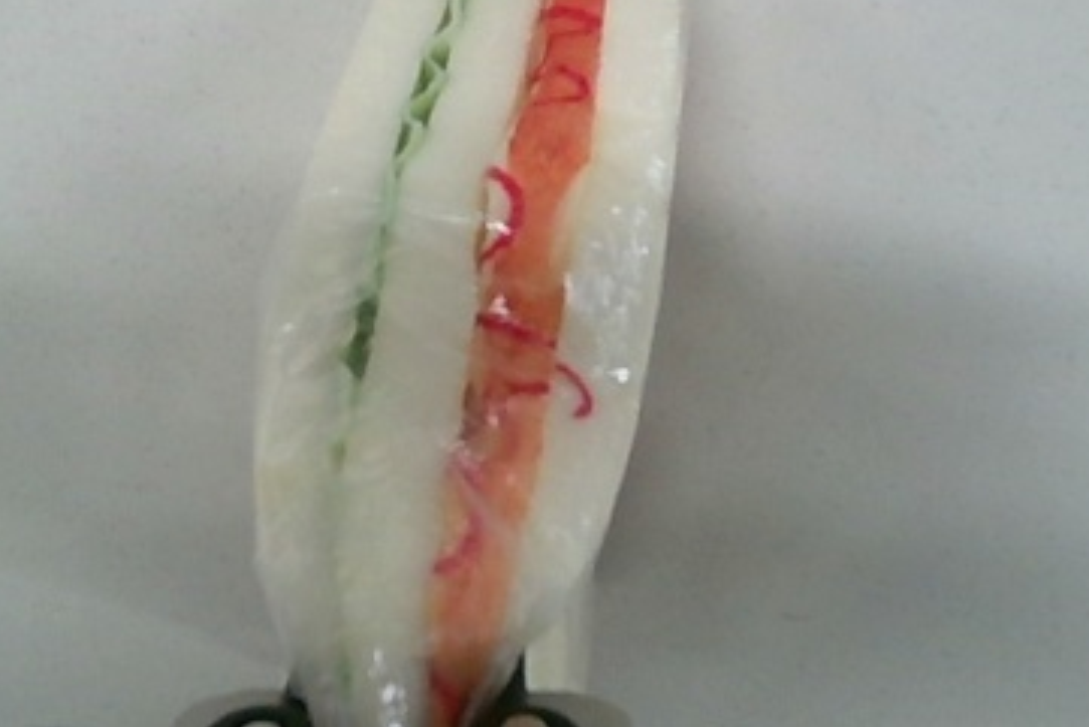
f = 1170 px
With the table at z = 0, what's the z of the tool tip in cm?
7.4 centimeters
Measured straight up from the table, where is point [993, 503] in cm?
0.0 centimeters
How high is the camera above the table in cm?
22.1 centimeters
